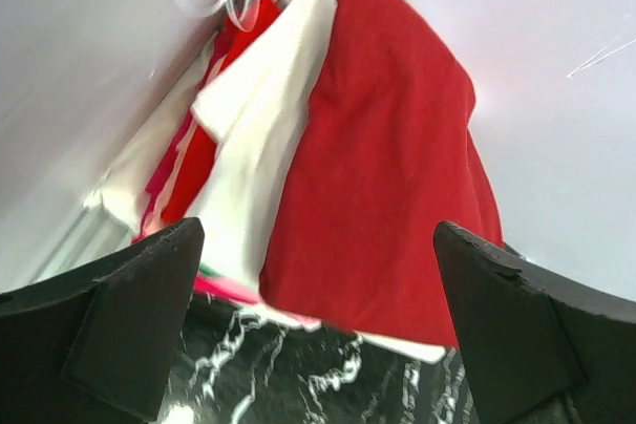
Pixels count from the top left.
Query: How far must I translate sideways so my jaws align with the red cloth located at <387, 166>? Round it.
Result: 0.04 metres right
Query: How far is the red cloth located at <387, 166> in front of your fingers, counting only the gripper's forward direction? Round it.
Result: 0.09 metres
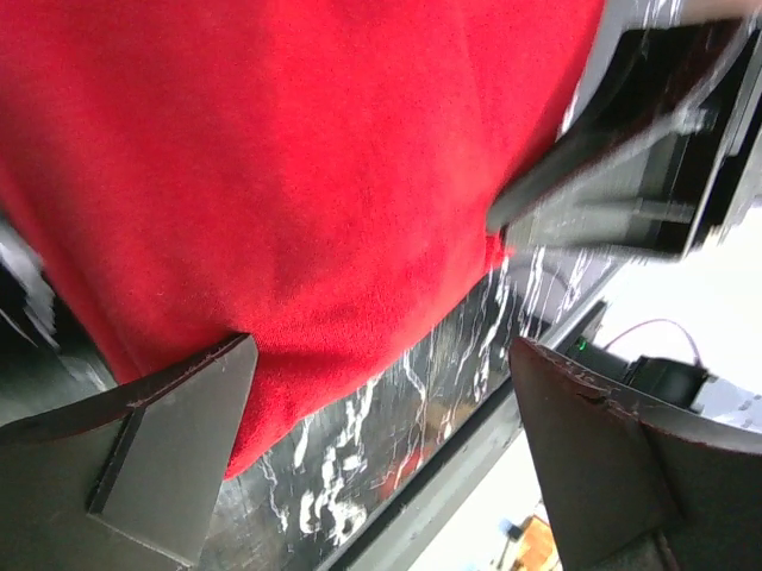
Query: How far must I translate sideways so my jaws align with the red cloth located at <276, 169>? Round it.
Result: 0.03 metres left
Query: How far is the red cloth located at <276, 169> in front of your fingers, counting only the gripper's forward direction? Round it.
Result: 0.03 metres
